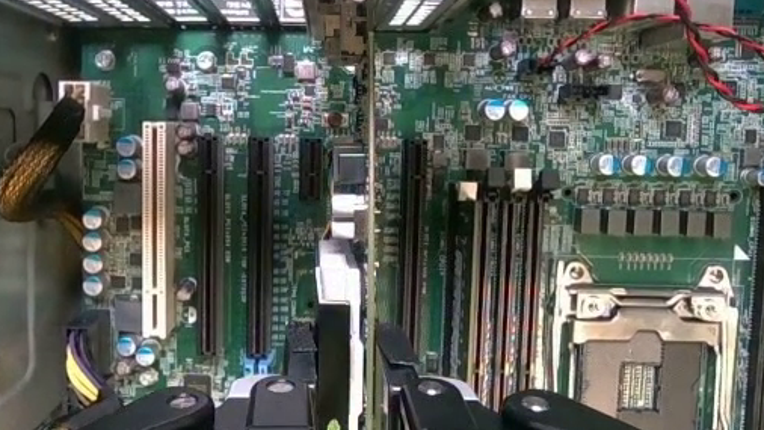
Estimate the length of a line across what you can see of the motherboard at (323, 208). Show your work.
Physical span ~ 27.5 cm
Endpoints: (85, 182), (760, 256)
Apparent span = sqrt((760 - 85)**2 + (256 - 182)**2) = 679 px
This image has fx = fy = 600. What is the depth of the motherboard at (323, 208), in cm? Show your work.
Depth = focal length * physical span / apparent span = 600 * 27.5 / 679 = 24.3 cm
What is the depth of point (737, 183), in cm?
23.4
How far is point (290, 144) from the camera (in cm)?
24.0
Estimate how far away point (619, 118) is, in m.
0.234
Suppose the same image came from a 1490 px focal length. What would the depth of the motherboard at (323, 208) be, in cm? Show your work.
Depth = focal length * physical span / apparent span = 1490 * 27.5 / 679 = 60.3 cm
